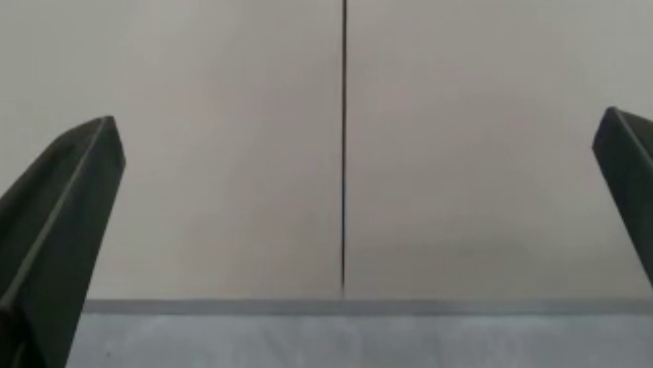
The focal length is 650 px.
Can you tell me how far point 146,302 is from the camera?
770 millimetres

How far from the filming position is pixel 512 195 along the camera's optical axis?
22.68 inches

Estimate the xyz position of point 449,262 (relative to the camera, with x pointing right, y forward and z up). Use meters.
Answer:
(0.122, 0.642, -0.078)

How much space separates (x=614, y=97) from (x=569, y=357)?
378 mm

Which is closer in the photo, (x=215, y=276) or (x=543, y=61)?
(x=543, y=61)

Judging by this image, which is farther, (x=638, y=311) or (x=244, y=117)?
(x=638, y=311)

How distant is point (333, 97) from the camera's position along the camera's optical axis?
19.20 inches

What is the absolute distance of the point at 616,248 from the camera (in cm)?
63.9

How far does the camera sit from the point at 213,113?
19.55 inches

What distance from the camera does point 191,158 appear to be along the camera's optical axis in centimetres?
53.0

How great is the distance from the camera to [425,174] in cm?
55.1

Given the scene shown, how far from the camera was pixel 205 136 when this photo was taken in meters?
0.515

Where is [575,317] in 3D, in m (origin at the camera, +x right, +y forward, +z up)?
(0.303, 0.790, -0.163)

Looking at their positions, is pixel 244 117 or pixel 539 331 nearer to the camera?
pixel 244 117

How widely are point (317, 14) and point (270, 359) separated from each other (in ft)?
1.483

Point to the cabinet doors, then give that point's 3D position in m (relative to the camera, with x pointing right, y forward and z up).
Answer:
(514, 77), at (0.141, 0.480, 0.080)

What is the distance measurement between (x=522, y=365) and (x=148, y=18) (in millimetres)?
569

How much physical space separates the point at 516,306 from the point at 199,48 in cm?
51.7
